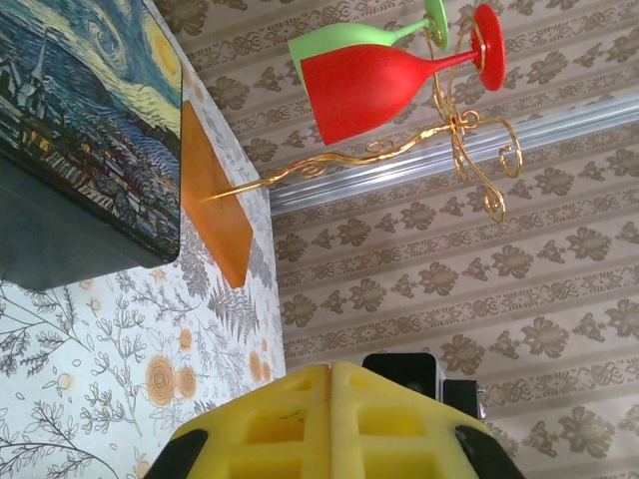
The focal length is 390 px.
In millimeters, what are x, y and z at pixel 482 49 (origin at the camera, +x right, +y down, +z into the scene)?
(140, -167, 338)

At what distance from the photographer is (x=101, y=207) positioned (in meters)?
0.167

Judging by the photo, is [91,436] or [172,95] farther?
[172,95]

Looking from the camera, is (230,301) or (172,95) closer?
(172,95)

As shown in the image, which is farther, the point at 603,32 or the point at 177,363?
the point at 603,32

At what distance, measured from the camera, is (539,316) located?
65.0cm

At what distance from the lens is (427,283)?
2.367 ft

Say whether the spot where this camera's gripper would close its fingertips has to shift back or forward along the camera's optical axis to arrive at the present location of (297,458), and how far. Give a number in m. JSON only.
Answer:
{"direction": "back", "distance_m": 0.036}

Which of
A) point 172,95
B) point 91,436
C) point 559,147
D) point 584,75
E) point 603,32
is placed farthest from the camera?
point 559,147

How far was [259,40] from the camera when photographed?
56.5 cm

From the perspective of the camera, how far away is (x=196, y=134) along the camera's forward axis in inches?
18.39

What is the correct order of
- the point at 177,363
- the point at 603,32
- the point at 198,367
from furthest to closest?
the point at 603,32
the point at 198,367
the point at 177,363

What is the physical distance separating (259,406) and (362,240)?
0.730m

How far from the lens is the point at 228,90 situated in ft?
2.057

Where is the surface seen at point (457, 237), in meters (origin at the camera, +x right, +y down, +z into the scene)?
(0.261, -0.006, 0.751)

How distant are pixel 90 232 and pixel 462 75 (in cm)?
66.1

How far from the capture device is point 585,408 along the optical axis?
57.5 centimetres

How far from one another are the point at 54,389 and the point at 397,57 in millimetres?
351

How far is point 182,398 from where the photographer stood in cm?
33.9

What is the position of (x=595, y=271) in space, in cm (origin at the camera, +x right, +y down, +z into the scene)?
(46.9, 5.5, 66.2)

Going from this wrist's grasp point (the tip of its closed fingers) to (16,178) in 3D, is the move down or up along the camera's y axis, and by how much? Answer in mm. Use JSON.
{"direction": "up", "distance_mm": 57}

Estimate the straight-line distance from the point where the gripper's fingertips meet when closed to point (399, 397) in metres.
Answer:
0.025

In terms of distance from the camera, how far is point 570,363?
0.607 meters

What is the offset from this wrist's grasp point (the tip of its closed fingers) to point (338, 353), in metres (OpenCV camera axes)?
(0.027, 0.170, 0.604)

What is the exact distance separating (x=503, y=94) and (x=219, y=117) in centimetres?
52.1

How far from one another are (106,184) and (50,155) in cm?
2.9

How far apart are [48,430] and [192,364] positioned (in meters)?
0.162
